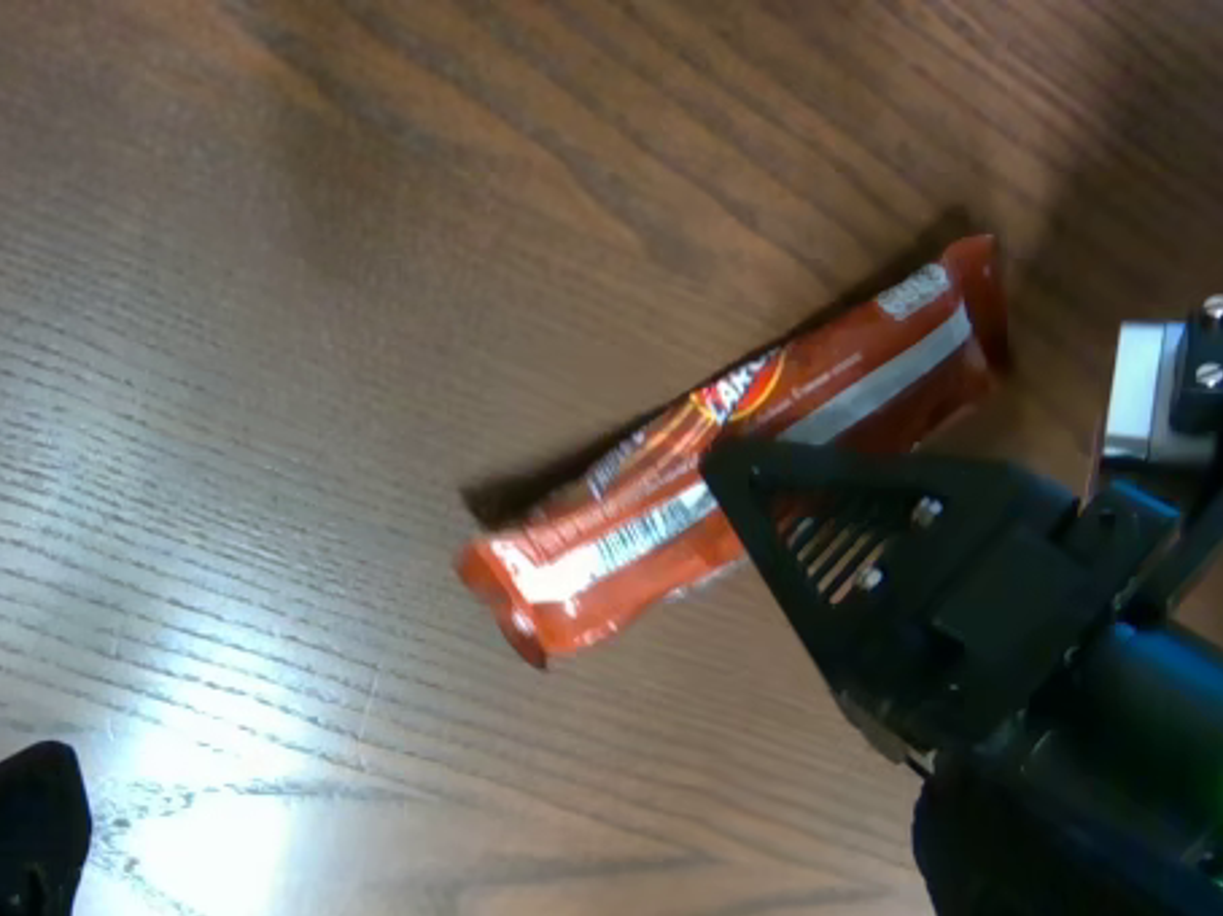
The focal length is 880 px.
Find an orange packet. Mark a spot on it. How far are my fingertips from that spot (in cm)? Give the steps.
Where the fingertips would meet: pixel (488, 796), depth ≈ 9.5 cm
Orange packet: pixel (857, 386), depth ≈ 24.8 cm
Ahead = object depth − fingertip depth = 24.8 − 9.5 = 15.3 cm
Right of the fingertips ≈ 10.3 cm
Down from the fingertips ≈ -6.2 cm
Straight-line distance = √(ahead² + right² + down²) = √(15.3² + 10.3² + (-6.2)²) = 19.5 cm
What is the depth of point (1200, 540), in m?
0.18
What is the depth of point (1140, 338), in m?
0.21
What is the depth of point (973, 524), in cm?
19.3
